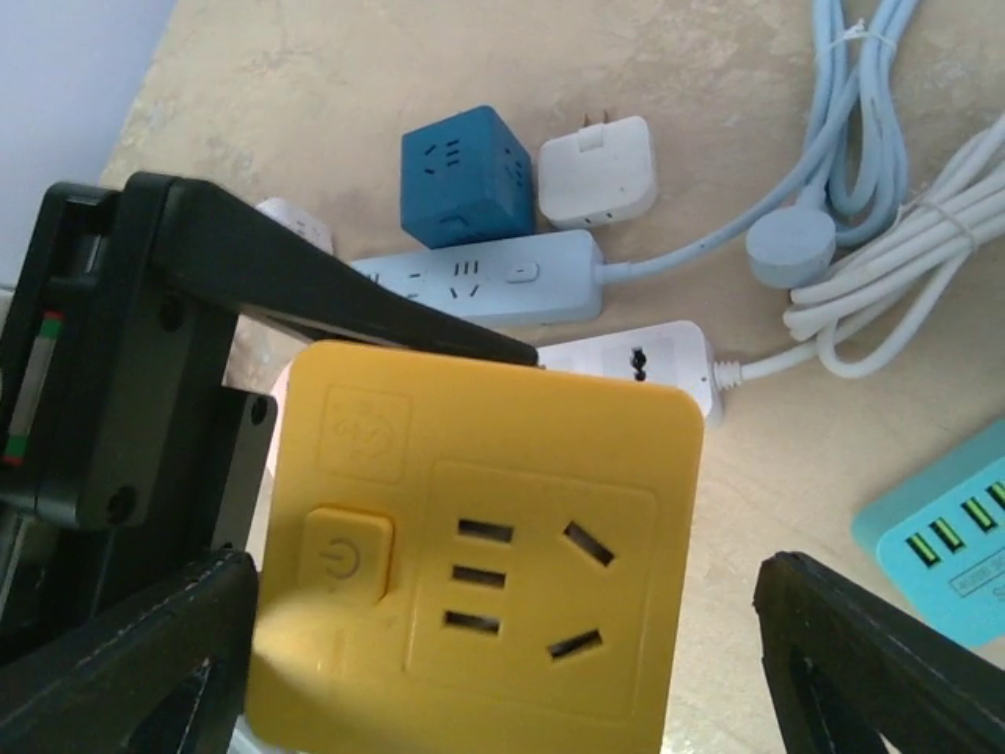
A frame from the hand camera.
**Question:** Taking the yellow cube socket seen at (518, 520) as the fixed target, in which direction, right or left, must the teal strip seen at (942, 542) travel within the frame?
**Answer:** left

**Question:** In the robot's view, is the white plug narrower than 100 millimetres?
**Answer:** yes

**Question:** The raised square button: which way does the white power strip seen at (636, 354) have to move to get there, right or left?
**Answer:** left

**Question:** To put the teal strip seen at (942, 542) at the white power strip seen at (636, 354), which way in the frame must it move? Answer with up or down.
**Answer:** up

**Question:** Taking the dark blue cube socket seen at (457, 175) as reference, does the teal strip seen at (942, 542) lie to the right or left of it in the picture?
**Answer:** right

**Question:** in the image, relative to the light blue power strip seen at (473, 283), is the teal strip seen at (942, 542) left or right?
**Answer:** right

